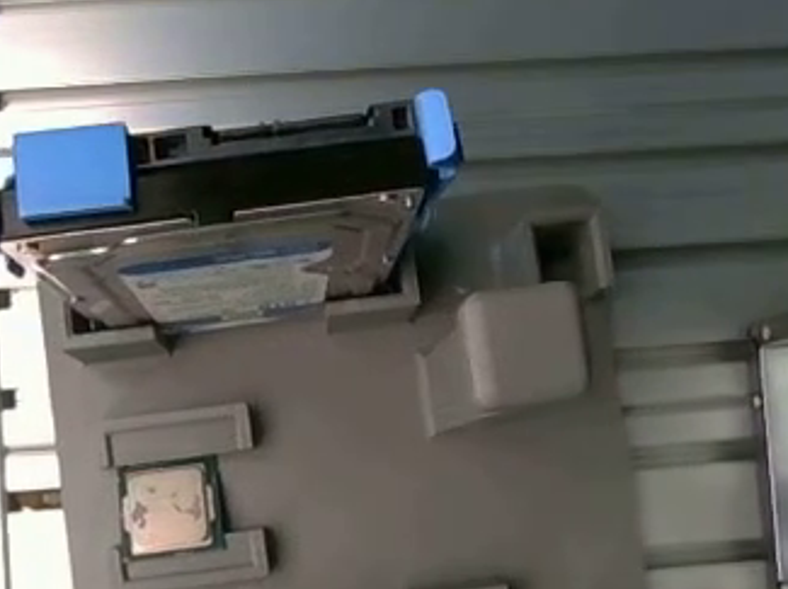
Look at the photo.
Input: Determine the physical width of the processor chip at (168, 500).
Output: Roughly 0.03 m.
